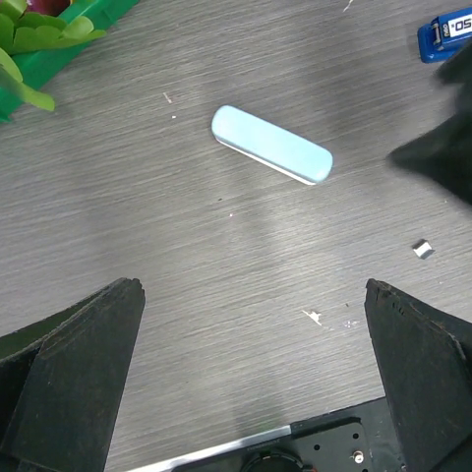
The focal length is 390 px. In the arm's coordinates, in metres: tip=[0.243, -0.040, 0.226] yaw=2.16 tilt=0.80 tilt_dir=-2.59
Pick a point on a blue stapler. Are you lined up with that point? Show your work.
Blue stapler: pixel (453, 27)
Going straight down, the gripper lands at: (246, 240)
Gap right in the image ≈ 0.171 m
Gap up in the image ≈ 0.179 m
Image right, in the arm's axes = (cos(yaw), sin(yaw)) = (cos(2.16), sin(2.16)) = (-0.556, 0.831)
Image up, in the arm's axes = (-sin(yaw), cos(yaw)) = (-0.831, -0.556)
Move = gap right * image right + gap up * image up = 0.171 * (-0.556, 0.831) + 0.179 * (-0.831, -0.556) = (-0.244, 0.043) m
New position = tip + move = (0.243, -0.040) + (-0.244, 0.043) = (-0.001, 0.003) m
Distance to move = sqrt((-0.244)^2 + 0.043^2) = 0.248 m
Lined up (within 0.02 m)? 0.248 >= 0.02, so no
